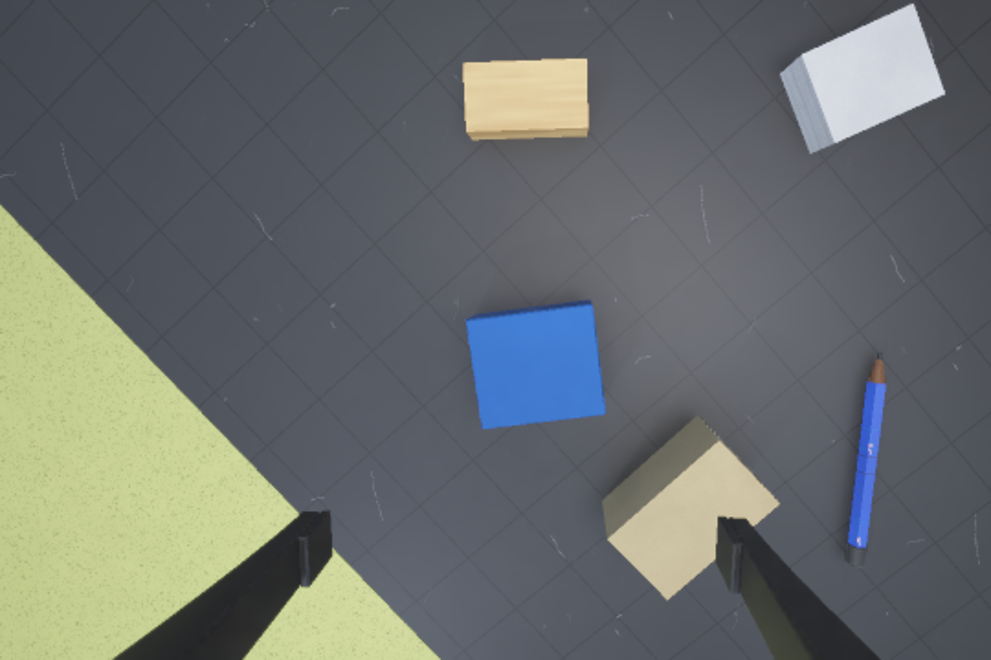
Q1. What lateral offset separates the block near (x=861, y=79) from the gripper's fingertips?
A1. 14.4cm to the right

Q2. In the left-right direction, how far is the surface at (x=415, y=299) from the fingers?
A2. 6.7cm to the left

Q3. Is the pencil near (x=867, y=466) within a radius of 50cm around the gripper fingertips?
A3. yep

